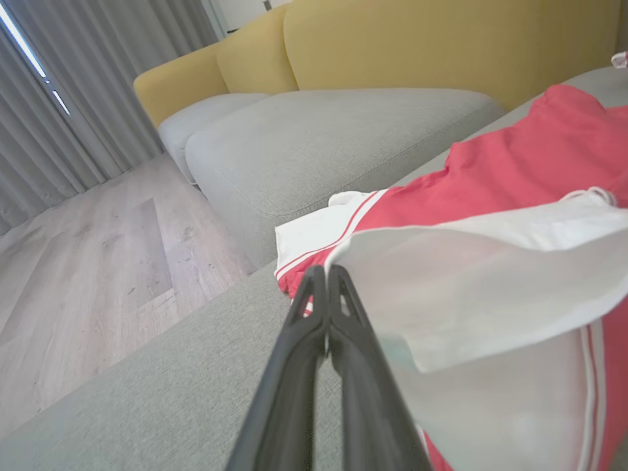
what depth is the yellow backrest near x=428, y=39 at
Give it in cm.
75.6 centimetres
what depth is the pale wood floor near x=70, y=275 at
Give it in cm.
149.6 centimetres
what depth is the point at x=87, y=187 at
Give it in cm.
304.6 centimetres
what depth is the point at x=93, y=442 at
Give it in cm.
21.7 centimetres
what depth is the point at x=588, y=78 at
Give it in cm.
47.2 centimetres
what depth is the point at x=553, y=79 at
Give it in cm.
60.5 centimetres
